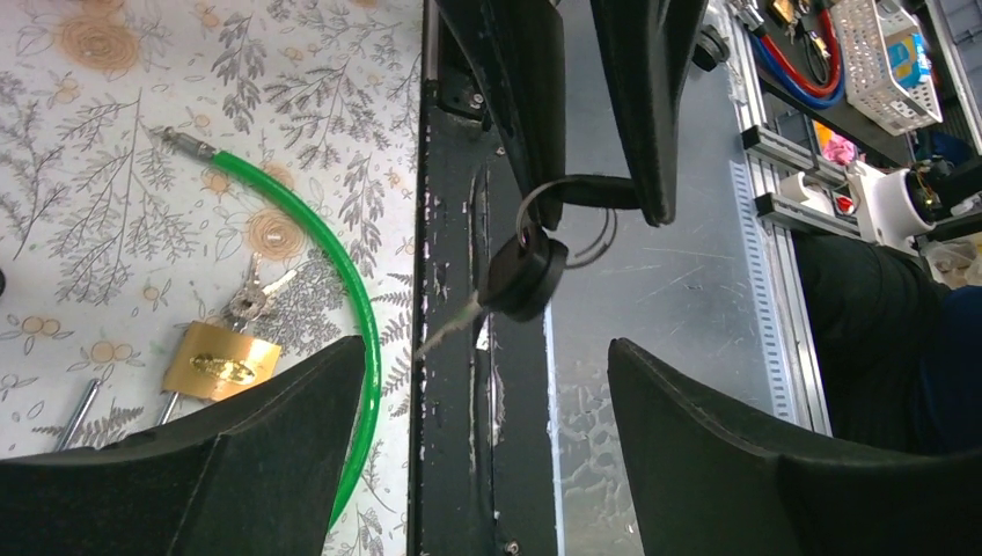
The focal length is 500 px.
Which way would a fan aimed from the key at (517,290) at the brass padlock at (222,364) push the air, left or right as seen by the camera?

Left

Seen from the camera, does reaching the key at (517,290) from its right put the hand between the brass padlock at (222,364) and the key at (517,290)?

No

